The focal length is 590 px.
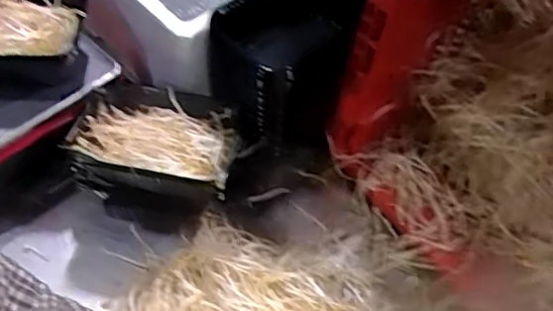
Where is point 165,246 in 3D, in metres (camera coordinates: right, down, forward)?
(-0.132, 0.108, 0.699)

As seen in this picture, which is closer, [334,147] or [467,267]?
[467,267]

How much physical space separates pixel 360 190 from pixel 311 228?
7.9 cm

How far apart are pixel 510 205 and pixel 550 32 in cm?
19.7

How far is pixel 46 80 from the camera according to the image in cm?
71.1

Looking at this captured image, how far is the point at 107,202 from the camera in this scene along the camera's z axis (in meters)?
0.743

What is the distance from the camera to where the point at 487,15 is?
729 millimetres

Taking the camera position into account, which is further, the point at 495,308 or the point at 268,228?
the point at 268,228

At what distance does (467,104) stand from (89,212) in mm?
481

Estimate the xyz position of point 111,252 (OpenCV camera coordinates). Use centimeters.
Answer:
(-19.8, 11.6, 70.2)

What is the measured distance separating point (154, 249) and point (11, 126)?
21.4 cm

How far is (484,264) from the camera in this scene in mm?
678

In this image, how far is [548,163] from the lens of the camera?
67.0 centimetres

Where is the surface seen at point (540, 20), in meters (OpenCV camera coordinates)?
(0.299, -0.153, 0.663)

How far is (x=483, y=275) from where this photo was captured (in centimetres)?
67.3

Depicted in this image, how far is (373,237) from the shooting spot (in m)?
0.724

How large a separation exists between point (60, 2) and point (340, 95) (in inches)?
13.95

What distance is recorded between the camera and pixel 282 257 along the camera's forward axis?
662 millimetres

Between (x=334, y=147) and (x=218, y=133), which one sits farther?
(x=334, y=147)

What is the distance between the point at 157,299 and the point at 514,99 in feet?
1.511

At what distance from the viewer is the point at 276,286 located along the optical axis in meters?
0.616
